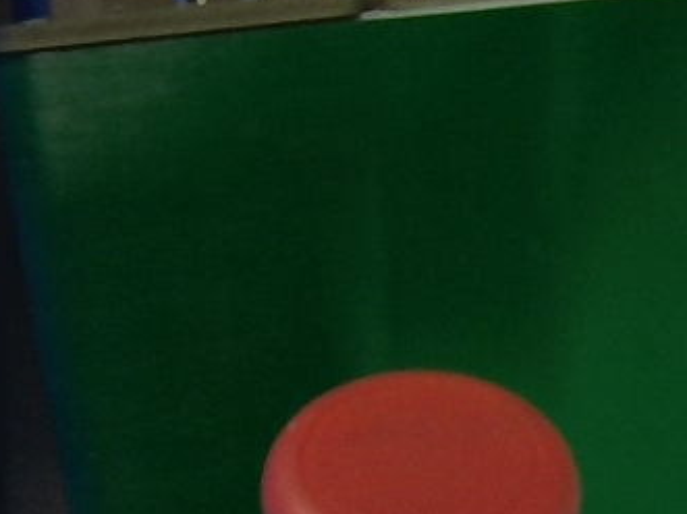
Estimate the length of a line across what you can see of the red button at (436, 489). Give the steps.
True span ~ 4.4 cm
Edge pixels: (262, 489), (578, 489)
Span in pixels = 578 - 262 = 316 px
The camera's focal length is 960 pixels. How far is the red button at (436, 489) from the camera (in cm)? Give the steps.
Depth = focal length * true span / span in pixels = 960 * 4.4 / 316 = 13.4 cm
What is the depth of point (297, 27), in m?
0.200
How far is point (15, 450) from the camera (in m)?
0.300
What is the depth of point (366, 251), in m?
0.215
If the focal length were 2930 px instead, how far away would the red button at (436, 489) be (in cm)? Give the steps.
Depth = focal length * true span / span in pixels = 2930 * 4.4 / 316 = 40.8 cm
